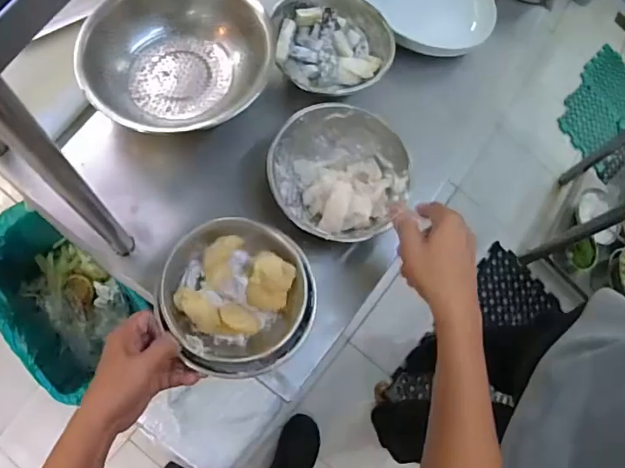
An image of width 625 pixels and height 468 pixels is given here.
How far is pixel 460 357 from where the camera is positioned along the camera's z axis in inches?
18.56

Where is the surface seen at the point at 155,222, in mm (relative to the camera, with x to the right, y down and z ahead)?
(-195, -16, 647)

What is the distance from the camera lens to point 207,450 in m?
0.977

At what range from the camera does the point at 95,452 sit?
0.441 meters

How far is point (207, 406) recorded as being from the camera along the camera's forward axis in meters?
1.028

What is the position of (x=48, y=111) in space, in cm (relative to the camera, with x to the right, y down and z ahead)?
(-35.2, -17.8, 65.6)

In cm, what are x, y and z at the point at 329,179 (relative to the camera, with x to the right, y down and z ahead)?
(2.1, -6.5, 64.0)

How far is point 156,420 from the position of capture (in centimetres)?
100.8

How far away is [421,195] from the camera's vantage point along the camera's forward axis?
1546 millimetres

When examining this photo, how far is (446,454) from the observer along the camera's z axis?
0.439m

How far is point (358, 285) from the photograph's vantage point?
26.78 inches

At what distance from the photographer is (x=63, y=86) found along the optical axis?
67.2 centimetres

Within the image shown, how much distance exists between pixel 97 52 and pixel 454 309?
20.31 inches
